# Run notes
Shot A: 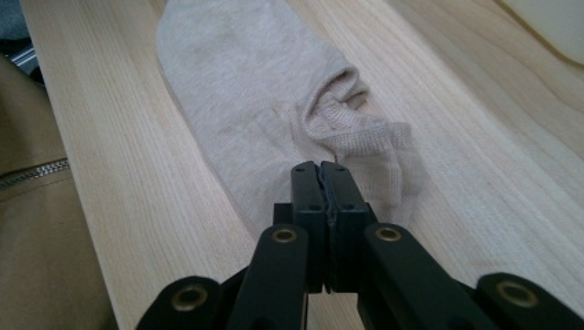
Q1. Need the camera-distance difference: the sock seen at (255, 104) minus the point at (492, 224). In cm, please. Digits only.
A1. 3.4

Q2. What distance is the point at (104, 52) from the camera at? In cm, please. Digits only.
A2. 18.7

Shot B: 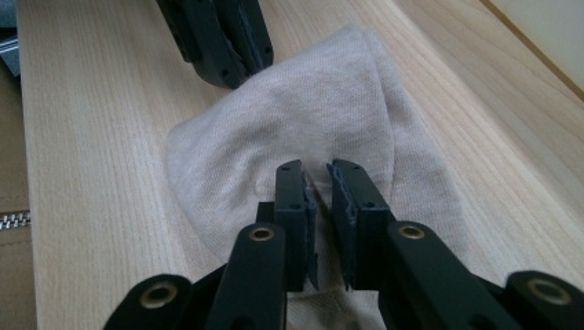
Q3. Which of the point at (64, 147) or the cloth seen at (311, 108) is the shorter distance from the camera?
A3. cloth seen at (311, 108)

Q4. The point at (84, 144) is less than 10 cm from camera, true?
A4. No

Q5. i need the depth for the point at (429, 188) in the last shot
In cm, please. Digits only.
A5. 10.0

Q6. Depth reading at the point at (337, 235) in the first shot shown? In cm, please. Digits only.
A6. 6.6

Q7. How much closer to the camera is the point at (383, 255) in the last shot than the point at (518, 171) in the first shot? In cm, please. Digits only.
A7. 5.9

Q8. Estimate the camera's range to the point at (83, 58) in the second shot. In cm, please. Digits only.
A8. 15.7

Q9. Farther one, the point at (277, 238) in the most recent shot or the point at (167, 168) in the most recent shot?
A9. point at (167, 168) in the most recent shot

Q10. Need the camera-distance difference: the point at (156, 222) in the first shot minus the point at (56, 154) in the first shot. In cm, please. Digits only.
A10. -2.5

